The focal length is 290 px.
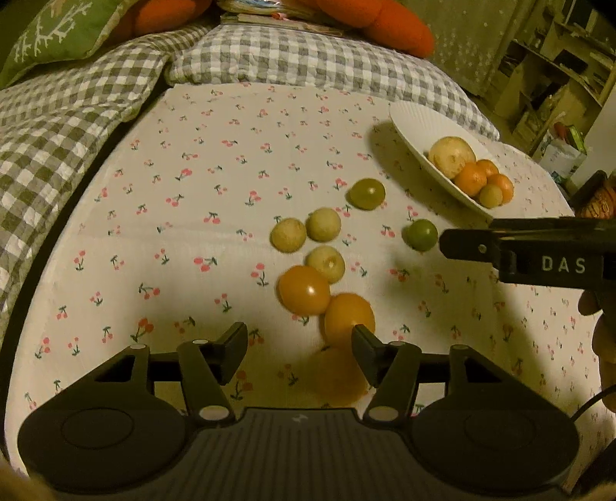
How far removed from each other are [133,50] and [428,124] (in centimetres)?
43.1

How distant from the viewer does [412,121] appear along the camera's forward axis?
0.307m

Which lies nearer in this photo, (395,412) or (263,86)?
(395,412)

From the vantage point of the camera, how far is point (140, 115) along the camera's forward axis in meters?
0.299

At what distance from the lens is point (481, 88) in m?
1.634

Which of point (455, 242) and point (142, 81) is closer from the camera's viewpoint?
point (455, 242)

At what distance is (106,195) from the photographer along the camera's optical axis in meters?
0.222

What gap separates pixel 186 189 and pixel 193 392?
0.210 metres

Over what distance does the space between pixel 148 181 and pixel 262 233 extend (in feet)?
0.419

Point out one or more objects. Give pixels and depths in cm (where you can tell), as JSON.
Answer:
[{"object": "cherry-print cloth", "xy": [193, 200], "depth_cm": 23.1}, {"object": "dull green fruit", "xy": [368, 194], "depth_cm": 24.0}, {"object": "orange fruit", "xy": [349, 318]}]

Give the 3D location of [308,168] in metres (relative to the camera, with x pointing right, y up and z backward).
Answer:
(0.009, 0.095, -0.273)

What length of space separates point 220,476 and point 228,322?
143 mm

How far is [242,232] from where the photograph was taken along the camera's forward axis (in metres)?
0.220

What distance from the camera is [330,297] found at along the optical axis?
0.184 m

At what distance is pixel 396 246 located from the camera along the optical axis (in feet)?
0.774

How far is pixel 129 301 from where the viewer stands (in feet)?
0.571

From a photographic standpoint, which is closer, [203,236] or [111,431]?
[111,431]

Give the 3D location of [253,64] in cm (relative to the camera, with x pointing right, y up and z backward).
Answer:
(-6.7, 29.4, -34.6)
